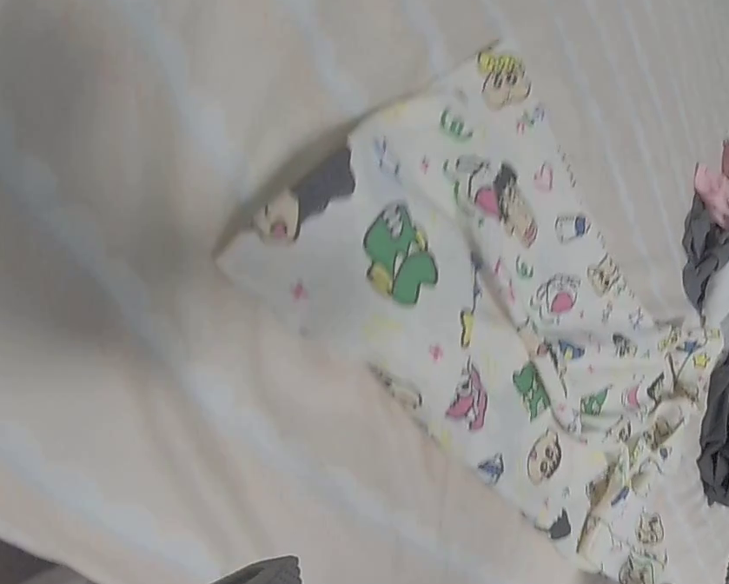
the surface at x=333, y=266 compared to the surface at x=562, y=82, nearer	the surface at x=333, y=266
camera range to the surface at x=417, y=18	26.9 centimeters
distance from camera to the surface at x=685, y=314	51.6 centimeters
